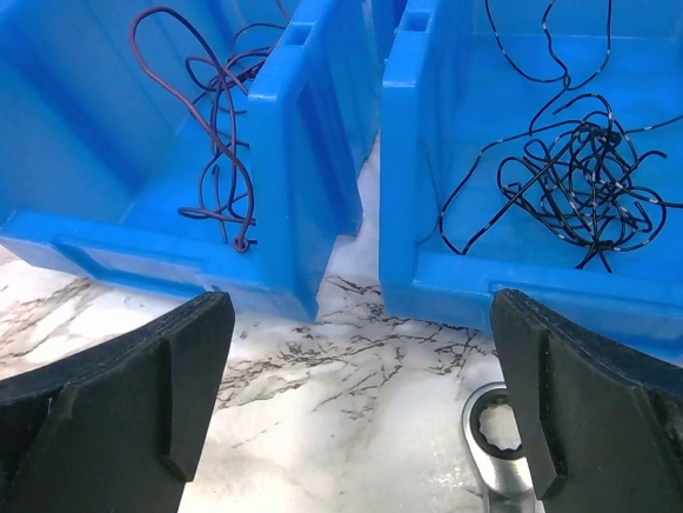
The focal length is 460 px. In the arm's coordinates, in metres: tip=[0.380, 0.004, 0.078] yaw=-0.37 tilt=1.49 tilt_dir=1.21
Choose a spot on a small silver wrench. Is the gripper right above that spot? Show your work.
Small silver wrench: at (502, 472)
Where the gripper would land: (383, 373)
Gap right in the image ≈ 0.045 m
Gap up in the image ≈ -0.042 m
Image right, in the arm's axes = (cos(yaw), sin(yaw)) = (cos(-0.37), sin(-0.37)) = (0.932, -0.362)
Image up, in the arm's axes = (-sin(yaw), cos(yaw)) = (0.362, 0.932)
Move = gap right × image right + gap up × image up = 0.045 × (0.932, -0.362) + (-0.042) × (0.362, 0.932) = (0.027, -0.055) m
Goal = tip + move = (0.380, 0.004) + (0.027, -0.055) = (0.407, -0.051) m
Length of the move = √(0.027² + (-0.055)²) = 0.061 m
Lined up (within 0.02 m)? 0.061 ≥ 0.02, so no
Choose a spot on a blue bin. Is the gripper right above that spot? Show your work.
Blue bin: at (675, 301)
Where the gripper would land: (383, 373)
Gap right in the image ≈ 0.102 m
Gap up in the image ≈ 0.000 m
Image right, in the arm's axes = (cos(yaw), sin(yaw)) = (cos(-0.37), sin(-0.37)) = (0.932, -0.362)
Image up, in the arm's axes = (-sin(yaw), cos(yaw)) = (0.362, 0.932)
Move = gap right × image right + gap up × image up = 0.102 × (0.932, -0.362) + 0.000 × (0.362, 0.932) = (0.095, -0.037) m
Goal = tip + move = (0.380, 0.004) + (0.095, -0.037) = (0.475, -0.033) m
Length of the move = √(0.095² + (-0.037)²) = 0.102 m
Lined up (within 0.02 m)? 0.102 ≥ 0.02, so no
